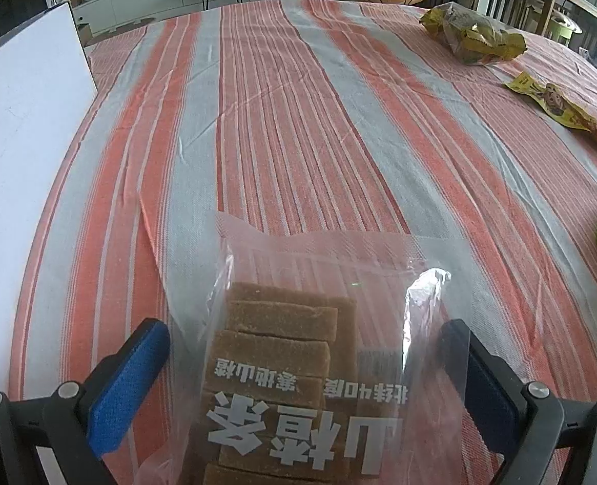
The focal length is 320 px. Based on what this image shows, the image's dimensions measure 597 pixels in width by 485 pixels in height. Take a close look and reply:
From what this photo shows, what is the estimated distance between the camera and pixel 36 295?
118mm

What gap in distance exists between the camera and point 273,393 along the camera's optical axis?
7.4 centimetres

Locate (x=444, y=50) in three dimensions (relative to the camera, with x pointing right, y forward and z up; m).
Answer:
(0.159, 0.270, 0.208)

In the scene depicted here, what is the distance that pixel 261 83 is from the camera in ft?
0.700

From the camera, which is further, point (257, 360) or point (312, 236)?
point (312, 236)

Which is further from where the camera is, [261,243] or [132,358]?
[261,243]

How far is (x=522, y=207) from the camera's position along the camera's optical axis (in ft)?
0.479

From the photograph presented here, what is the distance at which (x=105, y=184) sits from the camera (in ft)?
0.517

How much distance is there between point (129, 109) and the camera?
0.202 meters

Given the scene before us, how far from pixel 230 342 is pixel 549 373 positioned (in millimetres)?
130

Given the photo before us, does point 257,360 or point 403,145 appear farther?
point 403,145

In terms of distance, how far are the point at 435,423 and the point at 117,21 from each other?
2.928 meters

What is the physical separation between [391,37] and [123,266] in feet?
1.091

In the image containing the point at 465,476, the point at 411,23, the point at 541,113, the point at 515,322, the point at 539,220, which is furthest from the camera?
the point at 411,23

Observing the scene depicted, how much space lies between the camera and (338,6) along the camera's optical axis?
0.347 metres

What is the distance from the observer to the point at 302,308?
9.1 cm

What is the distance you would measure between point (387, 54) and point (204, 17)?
259 millimetres

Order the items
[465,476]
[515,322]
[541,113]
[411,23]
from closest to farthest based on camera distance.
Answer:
[465,476] < [515,322] < [541,113] < [411,23]

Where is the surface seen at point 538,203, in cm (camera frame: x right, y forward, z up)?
(14.3, 14.8, 2.2)

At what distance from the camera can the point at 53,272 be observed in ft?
0.412

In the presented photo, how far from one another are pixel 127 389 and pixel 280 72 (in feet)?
0.761

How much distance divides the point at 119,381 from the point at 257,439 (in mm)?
41

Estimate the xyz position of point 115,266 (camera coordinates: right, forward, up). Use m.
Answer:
(-0.085, 0.129, -0.012)
